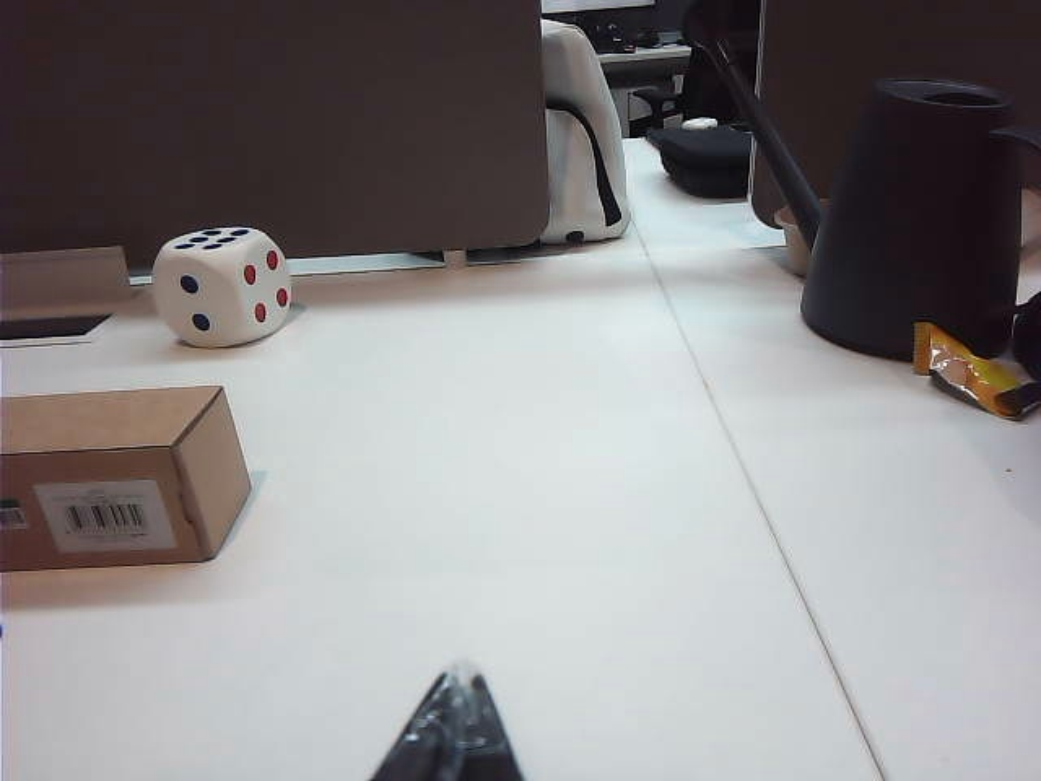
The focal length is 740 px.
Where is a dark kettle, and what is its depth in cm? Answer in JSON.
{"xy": [936, 212], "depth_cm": 47.7}
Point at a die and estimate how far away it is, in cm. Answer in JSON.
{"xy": [223, 287], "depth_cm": 58.2}
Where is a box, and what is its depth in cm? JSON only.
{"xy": [113, 475], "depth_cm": 34.6}
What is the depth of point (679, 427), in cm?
45.2
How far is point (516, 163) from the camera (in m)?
0.70
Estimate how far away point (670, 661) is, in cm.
29.3
